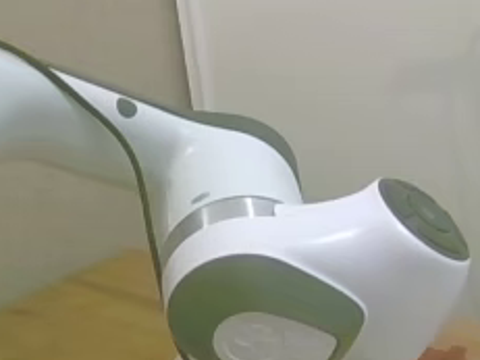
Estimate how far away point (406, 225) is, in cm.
45.3
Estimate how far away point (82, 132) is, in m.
0.494
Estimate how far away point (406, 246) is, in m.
0.450
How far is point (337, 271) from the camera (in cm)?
45.1
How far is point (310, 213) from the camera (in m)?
0.463
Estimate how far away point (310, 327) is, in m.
0.441
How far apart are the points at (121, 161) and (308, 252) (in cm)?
14.2
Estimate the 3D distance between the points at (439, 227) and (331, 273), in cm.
6.9
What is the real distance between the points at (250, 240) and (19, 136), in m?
0.148
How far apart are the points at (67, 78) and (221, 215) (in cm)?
12.5
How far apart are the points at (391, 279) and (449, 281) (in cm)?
3.5
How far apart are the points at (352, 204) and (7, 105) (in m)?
0.198
